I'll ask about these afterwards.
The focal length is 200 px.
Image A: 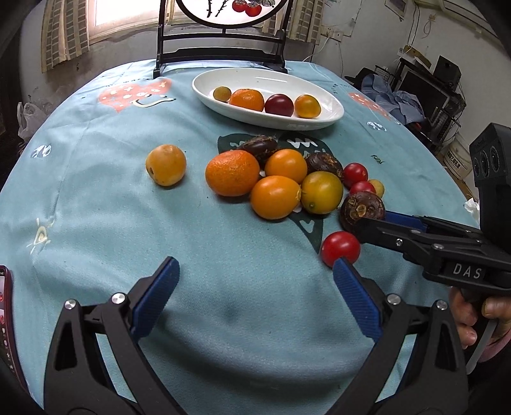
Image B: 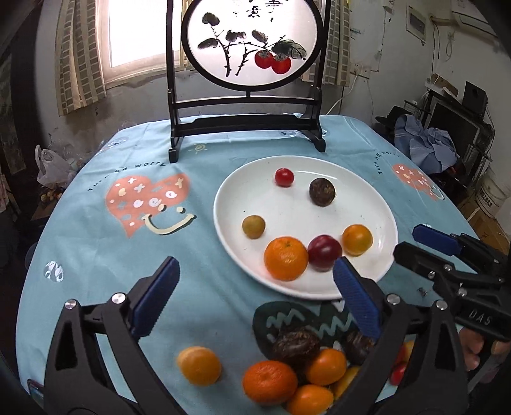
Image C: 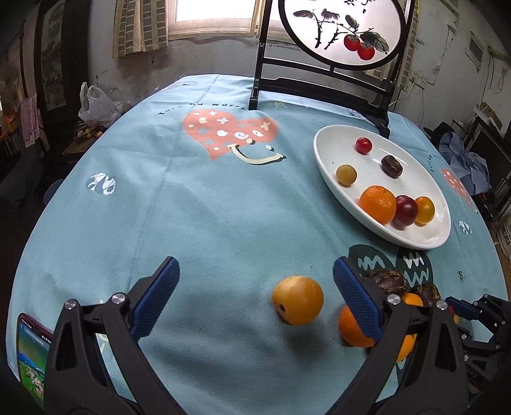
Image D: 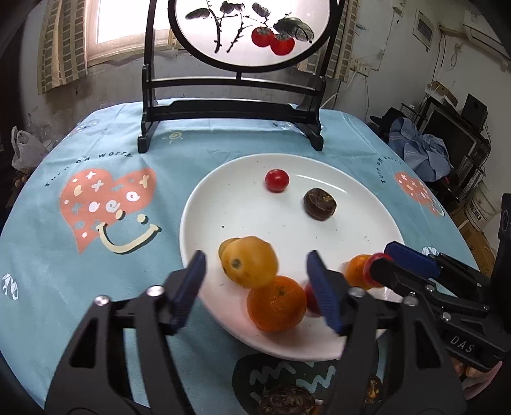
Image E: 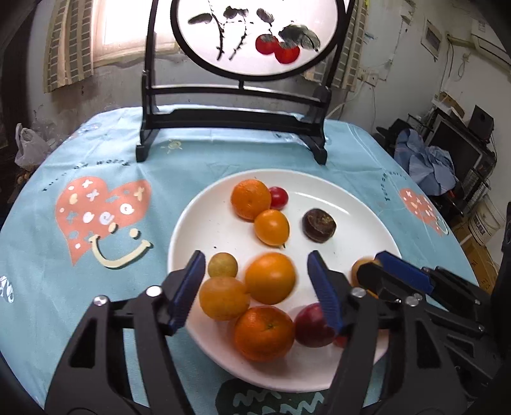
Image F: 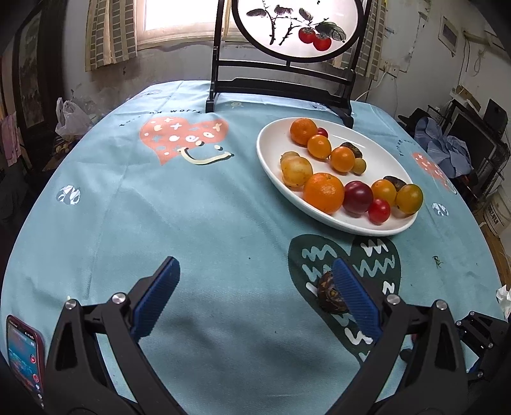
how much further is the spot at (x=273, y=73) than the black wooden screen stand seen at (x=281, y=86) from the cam That's about 47.7 cm.
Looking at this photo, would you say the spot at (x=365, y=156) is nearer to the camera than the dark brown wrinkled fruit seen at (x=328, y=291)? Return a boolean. false
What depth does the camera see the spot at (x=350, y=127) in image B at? Close to 56.6 cm.
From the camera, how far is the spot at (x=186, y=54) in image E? The depth is 26.0 cm.
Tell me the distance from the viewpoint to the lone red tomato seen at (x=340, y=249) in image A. The camera is 12.8 cm from the lone red tomato seen at (x=340, y=249) in image A.
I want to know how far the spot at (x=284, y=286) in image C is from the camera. It's about 12.9 cm away.
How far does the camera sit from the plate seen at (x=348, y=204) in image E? It's about 25.3 cm away.
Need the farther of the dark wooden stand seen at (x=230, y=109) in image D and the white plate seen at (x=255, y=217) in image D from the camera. The dark wooden stand lies farther out.
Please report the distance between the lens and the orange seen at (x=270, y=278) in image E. Maybe 13.6 cm.
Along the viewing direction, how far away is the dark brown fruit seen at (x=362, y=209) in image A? About 15.0 cm.
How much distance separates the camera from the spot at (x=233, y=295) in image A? The camera is 11.8 cm from the spot at (x=233, y=295) in image A.
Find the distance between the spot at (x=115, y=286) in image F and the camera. Close to 13.2 cm.
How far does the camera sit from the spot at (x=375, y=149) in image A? I'd say 27.4 cm.
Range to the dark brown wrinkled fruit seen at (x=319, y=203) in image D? Its depth is about 22.6 cm.
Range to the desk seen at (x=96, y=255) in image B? That's 19.5 cm.
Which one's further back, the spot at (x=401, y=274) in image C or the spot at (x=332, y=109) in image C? The spot at (x=332, y=109) in image C is further.
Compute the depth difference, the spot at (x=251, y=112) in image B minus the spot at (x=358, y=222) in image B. Approximately 74.7 cm.
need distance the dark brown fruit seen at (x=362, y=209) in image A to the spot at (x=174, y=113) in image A 26.1 cm
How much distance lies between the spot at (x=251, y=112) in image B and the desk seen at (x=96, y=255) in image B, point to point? Somewhere around 101.8 cm.
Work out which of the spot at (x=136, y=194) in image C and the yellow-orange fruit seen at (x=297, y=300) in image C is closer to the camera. The nearer one is the yellow-orange fruit seen at (x=297, y=300) in image C.
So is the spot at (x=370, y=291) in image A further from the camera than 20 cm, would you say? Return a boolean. false
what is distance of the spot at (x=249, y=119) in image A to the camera Approximately 21.7 cm.
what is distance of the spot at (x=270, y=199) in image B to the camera Depth: 29.5 cm.
